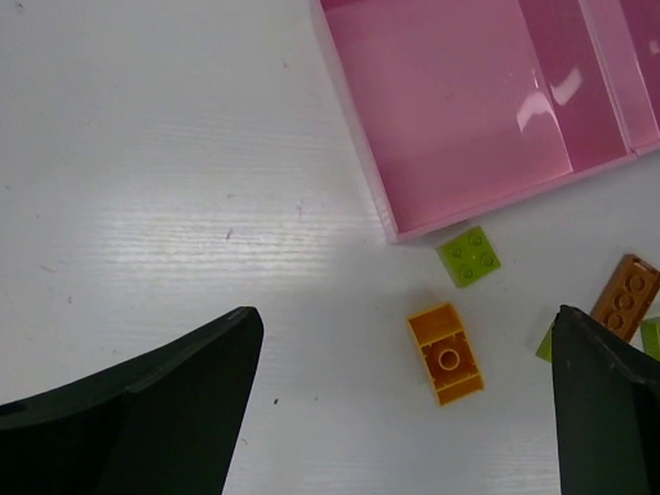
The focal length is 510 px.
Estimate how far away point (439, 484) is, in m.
0.358
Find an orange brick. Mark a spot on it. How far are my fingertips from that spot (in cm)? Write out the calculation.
Where the fingertips would meet: at (386, 321), depth ≈ 14.9 cm
Orange brick: at (629, 295), depth ≈ 36.2 cm
Forward = object depth - fingertip depth = 36.2 - 14.9 = 21.3 cm
Right of the fingertips ≈ 16.6 cm
Down from the fingertips ≈ 0.5 cm
Straight-line distance = sqrt(forward^2 + right^2 + down^2) = sqrt(21.3^2 + 16.6^2 + 0.5^2) = 27.0 cm
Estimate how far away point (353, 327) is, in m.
0.349
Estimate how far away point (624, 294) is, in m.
0.363
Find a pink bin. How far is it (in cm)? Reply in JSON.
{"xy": [479, 92], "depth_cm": 35.5}
